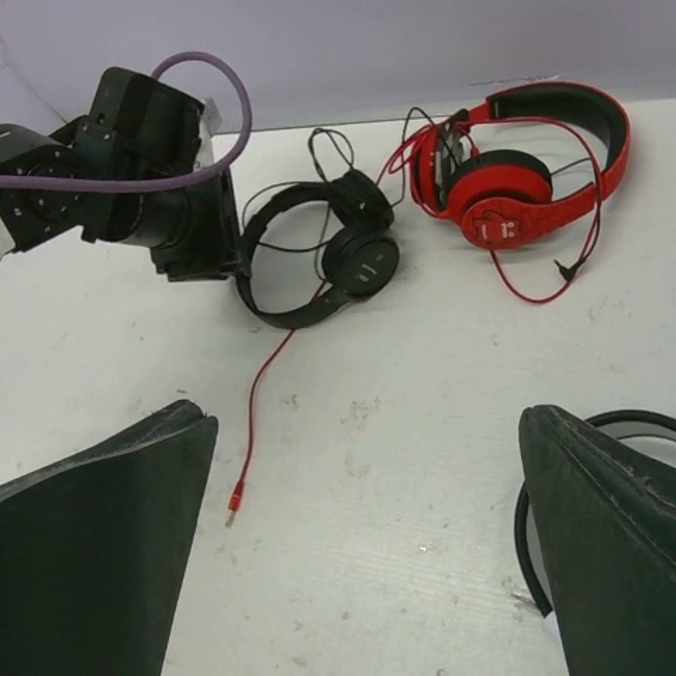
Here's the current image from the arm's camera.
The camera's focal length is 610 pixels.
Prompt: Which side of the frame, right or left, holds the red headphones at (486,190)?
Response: Right.

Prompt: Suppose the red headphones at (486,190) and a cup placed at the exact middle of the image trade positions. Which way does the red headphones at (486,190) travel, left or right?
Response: Left.

